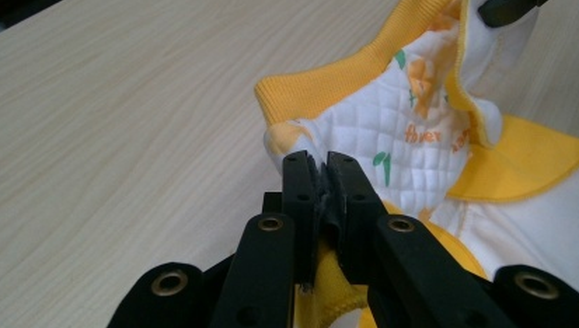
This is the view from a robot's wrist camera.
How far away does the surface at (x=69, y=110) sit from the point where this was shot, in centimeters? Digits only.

26.0

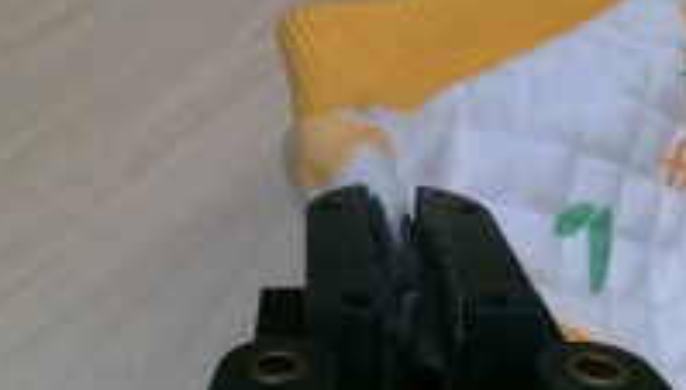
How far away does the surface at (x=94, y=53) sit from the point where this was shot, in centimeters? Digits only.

27.1

